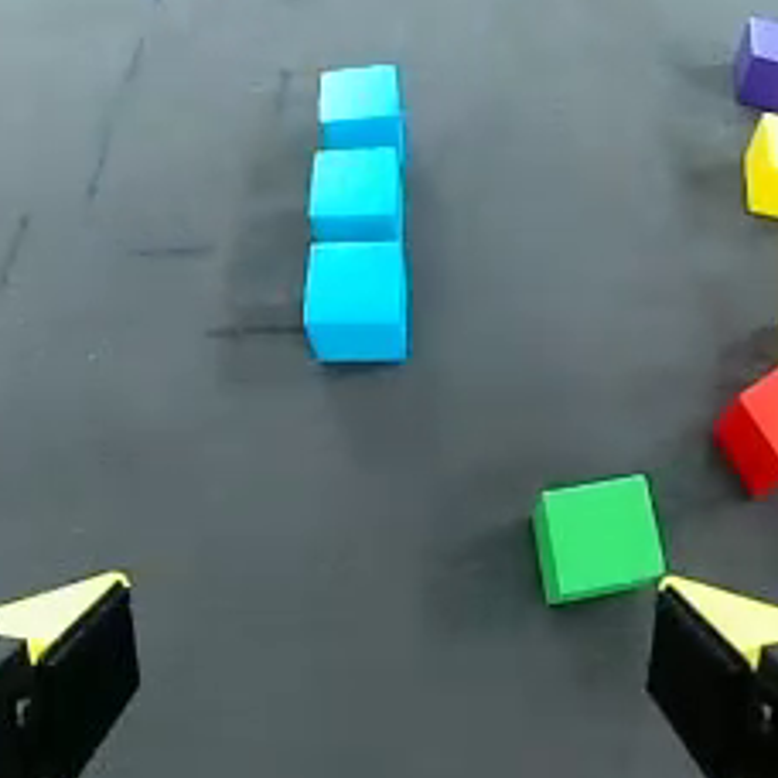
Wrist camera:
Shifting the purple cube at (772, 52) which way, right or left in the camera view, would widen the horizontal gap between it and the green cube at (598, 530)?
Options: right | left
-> right
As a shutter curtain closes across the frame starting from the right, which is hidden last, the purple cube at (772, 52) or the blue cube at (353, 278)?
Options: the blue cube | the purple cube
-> the blue cube
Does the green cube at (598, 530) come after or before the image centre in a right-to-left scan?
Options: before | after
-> before
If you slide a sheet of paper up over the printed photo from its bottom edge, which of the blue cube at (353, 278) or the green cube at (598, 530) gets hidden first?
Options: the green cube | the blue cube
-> the green cube
